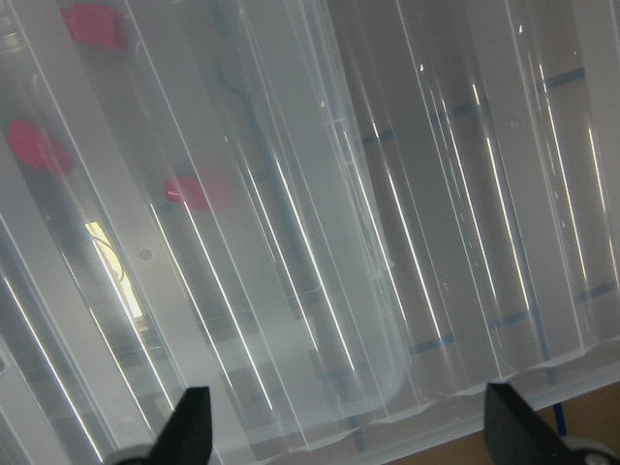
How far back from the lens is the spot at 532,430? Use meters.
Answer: approx. 0.115 meters
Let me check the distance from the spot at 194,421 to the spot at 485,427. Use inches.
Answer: approx. 3.7 inches
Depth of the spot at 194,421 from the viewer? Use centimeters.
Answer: approx. 12.6 centimeters
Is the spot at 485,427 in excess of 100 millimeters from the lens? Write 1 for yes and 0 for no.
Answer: 1
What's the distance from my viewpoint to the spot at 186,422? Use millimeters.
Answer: approx. 121 millimeters
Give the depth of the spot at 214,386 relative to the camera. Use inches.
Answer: approx. 14.0 inches
